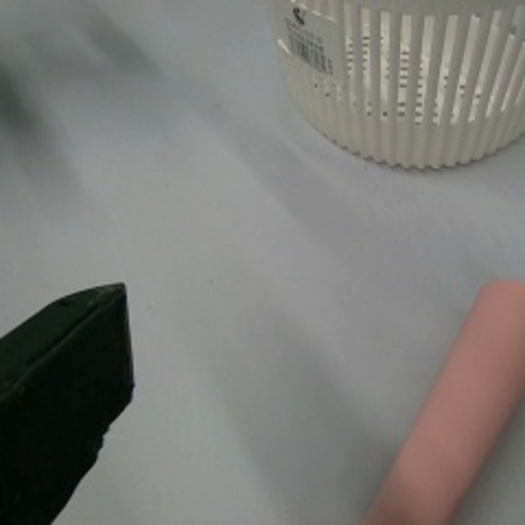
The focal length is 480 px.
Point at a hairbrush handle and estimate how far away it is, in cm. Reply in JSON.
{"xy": [471, 416], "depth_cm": 14.6}
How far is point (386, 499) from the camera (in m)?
0.139
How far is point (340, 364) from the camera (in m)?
0.186
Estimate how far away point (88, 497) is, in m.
0.168
